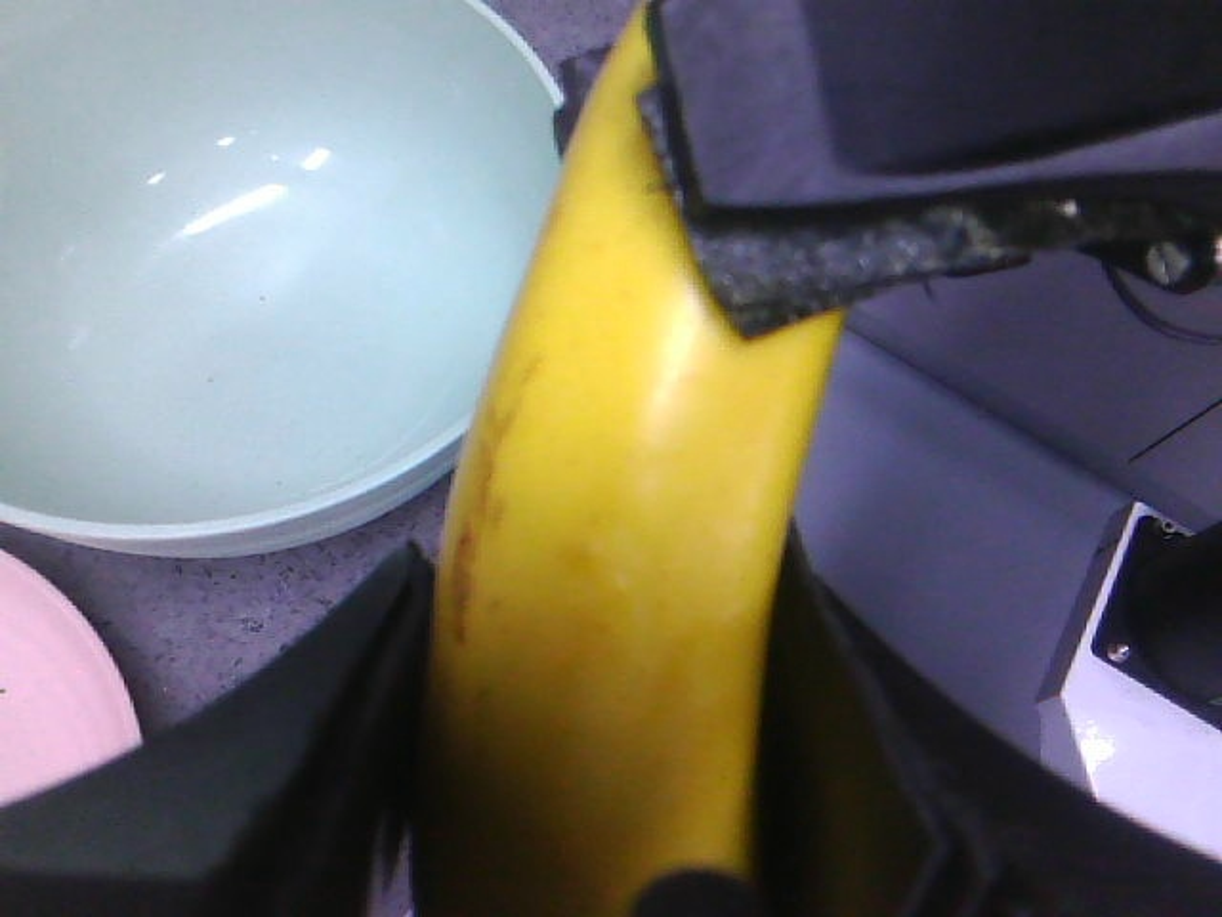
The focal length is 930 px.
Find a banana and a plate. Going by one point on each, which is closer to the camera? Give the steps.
Banana: pixel (625, 486), depth ~ 9.5 cm
Plate: pixel (65, 705), depth ~ 25.9 cm
Depths: 9.5 < 25.9
Closer: banana
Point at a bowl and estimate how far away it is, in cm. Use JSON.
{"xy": [273, 205], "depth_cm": 33.9}
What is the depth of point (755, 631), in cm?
10.3
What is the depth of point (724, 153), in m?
0.092
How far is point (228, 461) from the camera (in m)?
0.301
